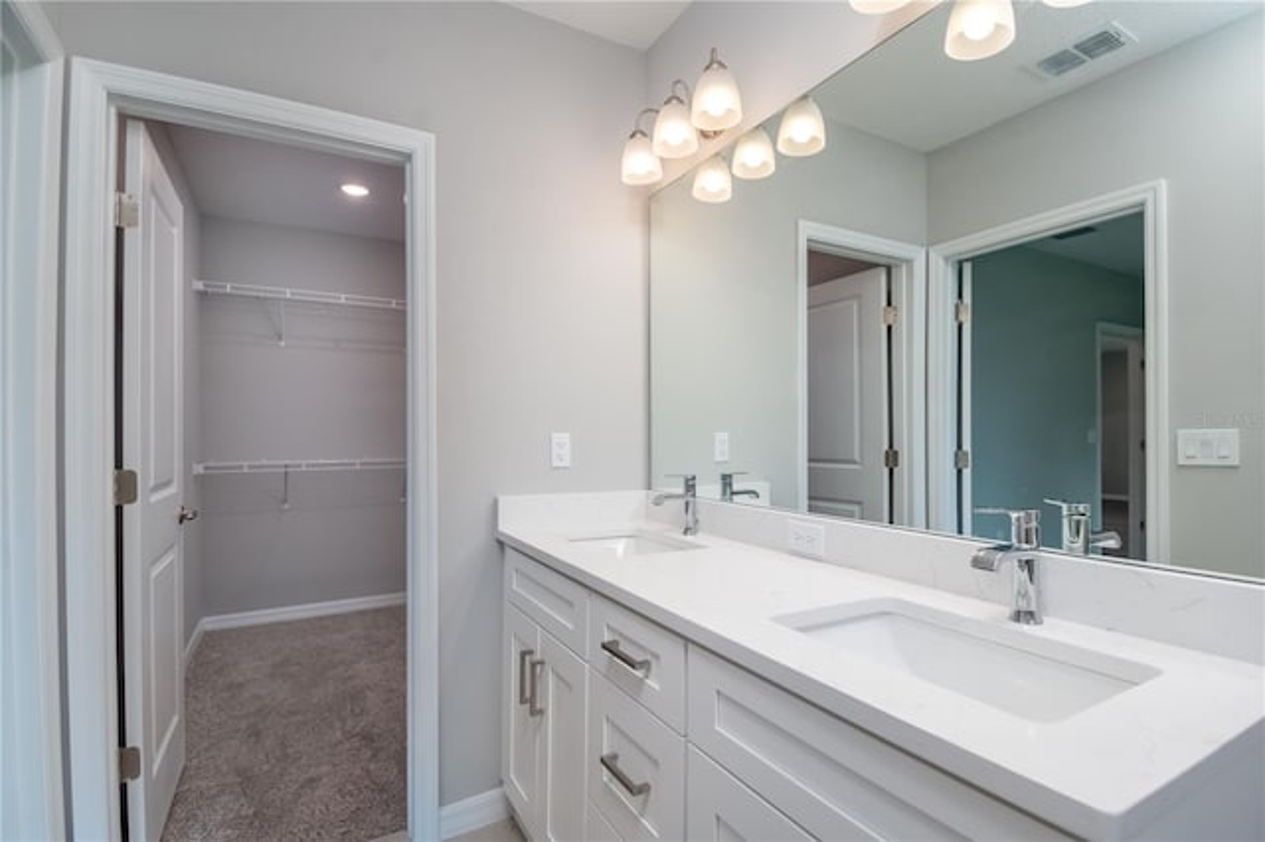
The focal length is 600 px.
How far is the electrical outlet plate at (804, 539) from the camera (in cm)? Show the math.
Edge pixels: (806, 521), (806, 556)
Actual span ≈ 8.8 cm
Span in pixels = 556 - 521 = 35 px
Depth = focal length × actual span / span in pixels = 600 × 8.8 / 35 = 150.9 cm
